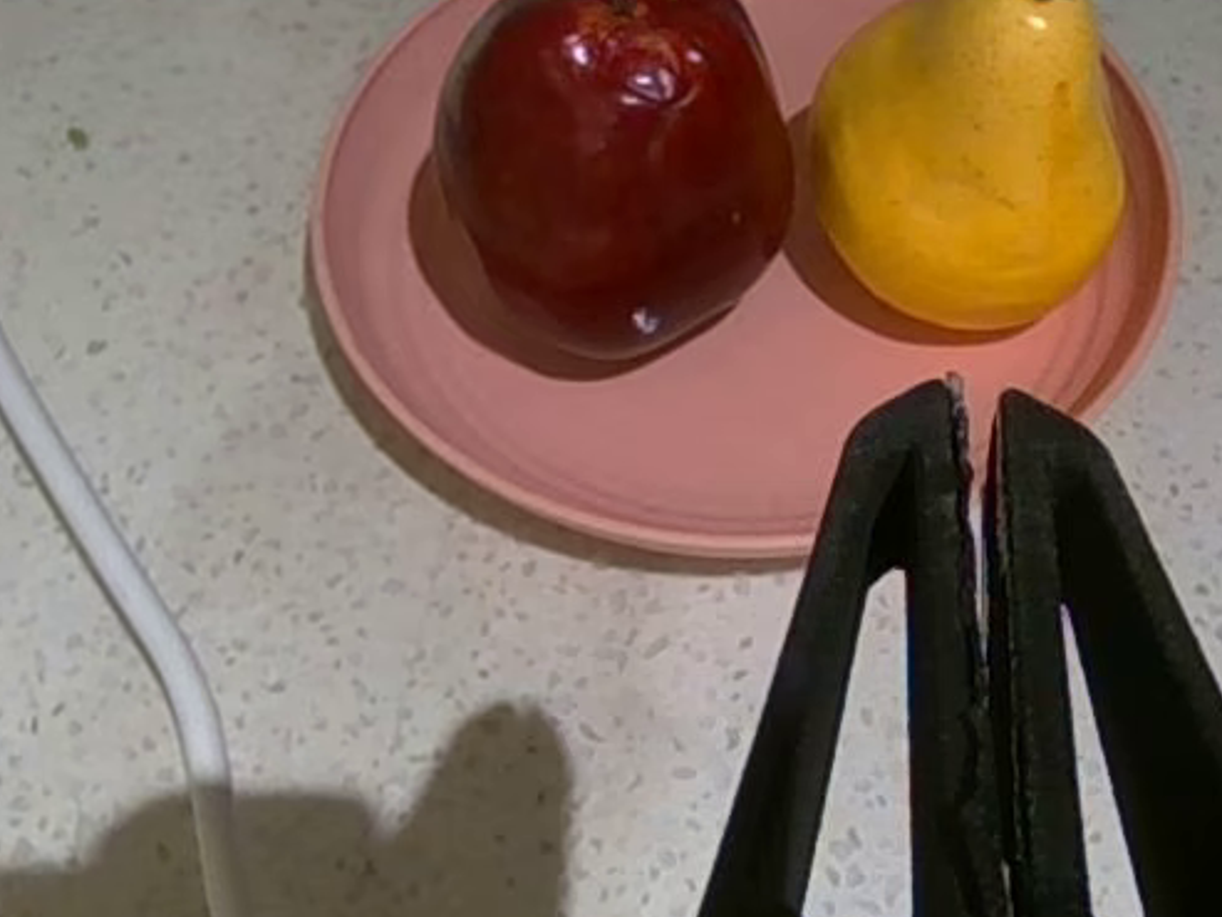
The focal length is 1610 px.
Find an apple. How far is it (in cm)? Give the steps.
Pixel: (613, 159)
Edge pixels: (461, 229), (765, 57)
Apparent span = √((765 − 461)² + (229 − 57)²) = 349 px
True span ≈ 7.0 cm
Depth = focal length × true span / apparent span = 1610 × 7.0 / 349 = 32.3 cm
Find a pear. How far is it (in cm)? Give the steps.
Pixel: (965, 130)
Edge pixels: (811, 144), (1110, 129)
Apparent span = √((1110 − 811)² + (144 − 129)²) = 299 px
True span ≈ 6.2 cm
Depth = focal length × true span / apparent span = 1610 × 6.2 / 299 = 33.4 cm
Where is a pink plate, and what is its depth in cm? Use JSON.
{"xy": [668, 452], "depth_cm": 34.0}
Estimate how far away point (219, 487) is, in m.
0.336
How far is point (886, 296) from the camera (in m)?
0.355
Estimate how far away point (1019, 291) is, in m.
0.345
